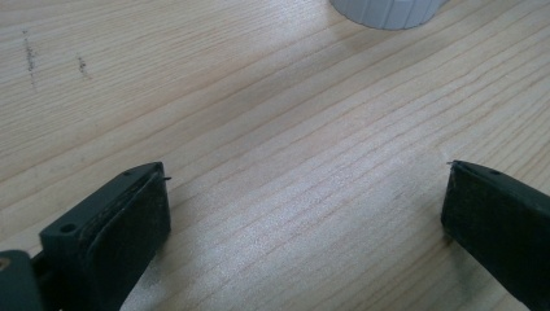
- Depth to the spot at (331, 235), please.
(A) 14.7 cm
(B) 9.4 cm
- (B)
- Depth to the spot at (275, 88), please.
(A) 7.6 cm
(B) 12.1 cm
(C) 4.8 cm
(D) 19.3 cm
- (B)
- Depth to the spot at (225, 280), please.
(A) 18.8 cm
(B) 4.1 cm
(C) 40.0 cm
(D) 8.8 cm
- (D)
- Depth to the spot at (391, 109), please.
(A) 55.5 cm
(B) 25.4 cm
(C) 5.3 cm
(D) 11.6 cm
- (D)
- Depth to the spot at (286, 56), please.
(A) 13.0 cm
(B) 19.0 cm
(C) 8.9 cm
- (A)
- Depth to the spot at (52, 17), please.
(A) 14.3 cm
(B) 8.3 cm
(C) 24.7 cm
- (A)
